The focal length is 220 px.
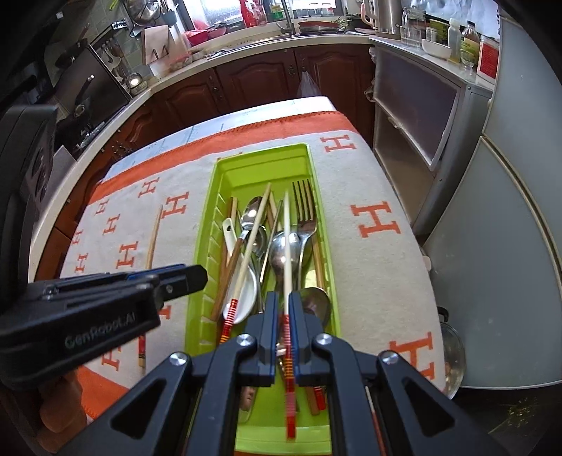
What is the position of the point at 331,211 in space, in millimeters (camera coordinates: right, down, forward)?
(56, -35, 237)

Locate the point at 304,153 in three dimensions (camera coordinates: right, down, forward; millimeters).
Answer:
(27, -109, 249)

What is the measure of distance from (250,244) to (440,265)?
699mm

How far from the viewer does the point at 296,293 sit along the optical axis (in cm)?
11.9

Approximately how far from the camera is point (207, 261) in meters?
0.196

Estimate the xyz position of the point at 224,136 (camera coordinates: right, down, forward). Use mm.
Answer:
(-113, -207, 376)

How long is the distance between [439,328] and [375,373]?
14.9cm

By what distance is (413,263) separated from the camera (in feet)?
0.612

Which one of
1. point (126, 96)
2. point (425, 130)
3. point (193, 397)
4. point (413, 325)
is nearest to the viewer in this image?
point (193, 397)

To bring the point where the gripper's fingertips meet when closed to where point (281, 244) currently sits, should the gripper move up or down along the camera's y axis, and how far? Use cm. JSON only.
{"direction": "up", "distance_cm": 3.4}

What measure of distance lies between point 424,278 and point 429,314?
3.8 centimetres

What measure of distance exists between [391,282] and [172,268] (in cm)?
18.5

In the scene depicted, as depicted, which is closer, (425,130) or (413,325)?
(413,325)

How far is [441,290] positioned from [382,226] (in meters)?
0.613

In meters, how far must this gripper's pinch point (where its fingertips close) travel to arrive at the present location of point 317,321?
0.038

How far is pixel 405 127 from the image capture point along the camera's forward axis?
2.016ft

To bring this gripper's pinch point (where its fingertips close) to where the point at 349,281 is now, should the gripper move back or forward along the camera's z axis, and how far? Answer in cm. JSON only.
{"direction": "forward", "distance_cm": 6.3}

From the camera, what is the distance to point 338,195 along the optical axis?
24.7 centimetres

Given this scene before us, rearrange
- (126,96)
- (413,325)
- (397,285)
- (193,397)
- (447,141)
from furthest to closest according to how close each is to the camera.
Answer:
(126,96)
(447,141)
(397,285)
(413,325)
(193,397)

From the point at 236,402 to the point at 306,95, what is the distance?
108.1 centimetres

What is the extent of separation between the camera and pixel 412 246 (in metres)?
0.198

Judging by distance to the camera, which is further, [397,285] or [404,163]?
[404,163]

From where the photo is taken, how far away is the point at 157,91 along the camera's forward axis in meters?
0.738

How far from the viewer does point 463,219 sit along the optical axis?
437 mm

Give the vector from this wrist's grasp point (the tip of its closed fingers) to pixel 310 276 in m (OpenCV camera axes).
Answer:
(0.026, -0.004, 0.070)

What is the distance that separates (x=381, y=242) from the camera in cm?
20.5

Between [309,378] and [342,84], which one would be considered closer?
[309,378]
